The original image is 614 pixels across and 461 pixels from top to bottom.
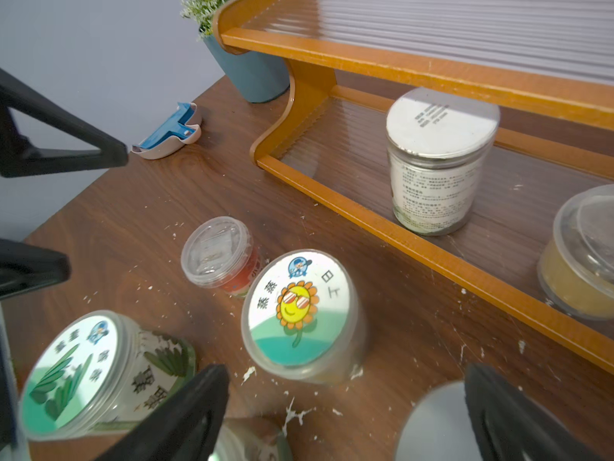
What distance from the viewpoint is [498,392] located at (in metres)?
0.066

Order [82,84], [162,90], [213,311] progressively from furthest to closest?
[162,90] > [82,84] > [213,311]

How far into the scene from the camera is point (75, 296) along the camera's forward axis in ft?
1.317

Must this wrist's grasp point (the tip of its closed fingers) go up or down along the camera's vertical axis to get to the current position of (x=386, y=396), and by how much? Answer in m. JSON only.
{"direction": "down", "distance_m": 0.079}

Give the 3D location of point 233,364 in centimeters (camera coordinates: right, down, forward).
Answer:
(-7.3, 12.8, 27.2)

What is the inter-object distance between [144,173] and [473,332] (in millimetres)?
581

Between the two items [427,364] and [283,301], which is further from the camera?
[427,364]

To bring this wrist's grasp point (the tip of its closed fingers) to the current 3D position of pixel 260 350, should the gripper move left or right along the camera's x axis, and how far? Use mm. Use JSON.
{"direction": "left", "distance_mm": 42}

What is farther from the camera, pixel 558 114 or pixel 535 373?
pixel 535 373

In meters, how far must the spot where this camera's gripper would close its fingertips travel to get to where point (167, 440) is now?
0.053

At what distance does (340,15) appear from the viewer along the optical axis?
0.812 ft

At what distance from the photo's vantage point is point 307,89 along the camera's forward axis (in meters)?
0.403

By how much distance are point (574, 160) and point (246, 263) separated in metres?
0.373

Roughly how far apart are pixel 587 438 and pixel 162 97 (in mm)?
782

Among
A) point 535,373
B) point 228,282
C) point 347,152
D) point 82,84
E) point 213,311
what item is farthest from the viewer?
point 82,84

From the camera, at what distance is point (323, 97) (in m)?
0.434

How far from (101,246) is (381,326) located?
0.446 m

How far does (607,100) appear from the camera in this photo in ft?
0.345

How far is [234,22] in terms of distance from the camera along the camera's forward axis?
29.4cm

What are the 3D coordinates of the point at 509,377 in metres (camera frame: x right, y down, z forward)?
(0.161, 0.110, 0.188)

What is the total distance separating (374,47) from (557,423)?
0.746 ft

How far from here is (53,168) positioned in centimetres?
20.3

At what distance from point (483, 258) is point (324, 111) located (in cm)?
33.0

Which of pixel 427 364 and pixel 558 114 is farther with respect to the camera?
pixel 427 364

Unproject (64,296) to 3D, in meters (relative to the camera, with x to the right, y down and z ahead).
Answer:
(-0.342, 0.087, 0.408)

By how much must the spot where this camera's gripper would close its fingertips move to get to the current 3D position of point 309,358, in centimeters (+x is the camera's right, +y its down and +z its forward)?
(-0.9, 2.5, 7.0)

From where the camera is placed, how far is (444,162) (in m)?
0.181
